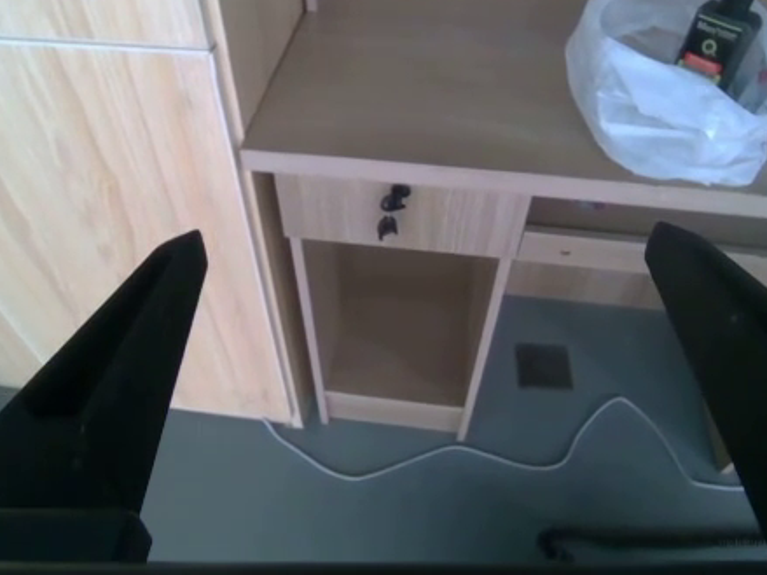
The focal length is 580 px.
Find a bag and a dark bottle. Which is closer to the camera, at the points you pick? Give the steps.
Bag: pixel (675, 130), depth ≈ 54.7 cm
Dark bottle: pixel (725, 25), depth ≈ 62.9 cm
Comparison: 54.7 < 62.9
Closer to the camera: bag
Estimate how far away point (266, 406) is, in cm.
102.1
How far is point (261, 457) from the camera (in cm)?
108.3
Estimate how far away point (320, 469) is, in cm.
107.0
